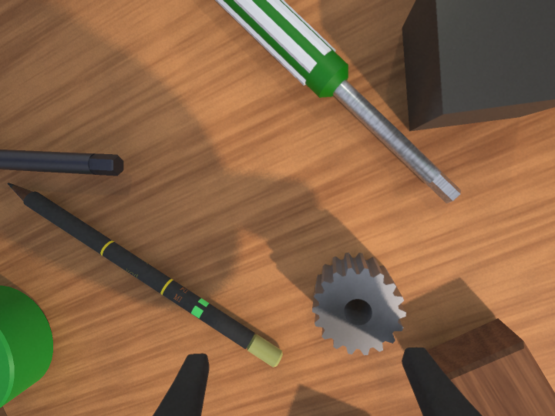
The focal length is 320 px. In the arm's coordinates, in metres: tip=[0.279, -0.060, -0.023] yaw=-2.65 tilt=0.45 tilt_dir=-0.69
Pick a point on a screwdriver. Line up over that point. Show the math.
Screwdriver: pixel (329, 78)
Where the gripper would land: (312, 313)
Error right in the image ≈ 0.007 m
Error up in the image ≈ 0.090 m
Image right, in the arm's axes = (cos(yaw), sin(yaw)) = (cos(-2.65), sin(-2.65)) = (-0.882, -0.472)
Image up, in the arm's axes = (-sin(yaw), cos(yaw)) = (0.472, -0.882)
Move = error right · image right + error up · image up = 0.007 · (-0.882, -0.472) + 0.090 · (0.472, -0.882) = (0.036, -0.083) m
Goal = tip + move = (0.279, -0.060) + (0.036, -0.083) = (0.315, -0.143) m
Distance to move = √(0.036² + (-0.083)²) = 0.090 m
Lined up already (within 0.02 m)? 0.090 ≥ 0.02, so no
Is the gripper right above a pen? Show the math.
Pen: pixel (151, 276)
Where the gripper would land: (312, 313)
Error right in the image ≈ -0.067 m
Error up in the image ≈ 0.017 m
Image right, in the arm's axes = (cos(yaw), sin(yaw)) = (cos(-2.65), sin(-2.65)) = (-0.882, -0.472)
Image up, in the arm's axes = (-sin(yaw), cos(yaw)) = (0.472, -0.882)
Move = error right · image right + error up · image up = -0.067 · (-0.882, -0.472) + 0.017 · (0.472, -0.882) = (0.067, 0.017) m
Goal = tip + move = (0.279, -0.060) + (0.067, 0.017) = (0.346, -0.043) m
Distance to move = √(0.067² + 0.017²) = 0.069 m
Lined up (within 0.02 m)? 0.069 ≥ 0.02, so no
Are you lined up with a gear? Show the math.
Gear: pixel (358, 313)
Where the gripper would land: (312, 313)
Error right in the image ≈ 0.017 m
Error up in the image ≈ 0.007 m
Image right, in the arm's axes = (cos(yaw), sin(yaw)) = (cos(-2.65), sin(-2.65)) = (-0.882, -0.472)
Image up, in the arm's axes = (-sin(yaw), cos(yaw)) = (0.472, -0.882)
Move = error right · image right + error up · image up = 0.017 · (-0.882, -0.472) + 0.007 · (0.472, -0.882) = (-0.012, -0.014) m
Goal = tip + move = (0.279, -0.060) + (-0.012, -0.014) = (0.267, -0.074) m
Distance to move = √((-0.012)² + (-0.014)²) = 0.018 m
Lined up (within 0.02 m)? 0.018 < 0.02, so yes
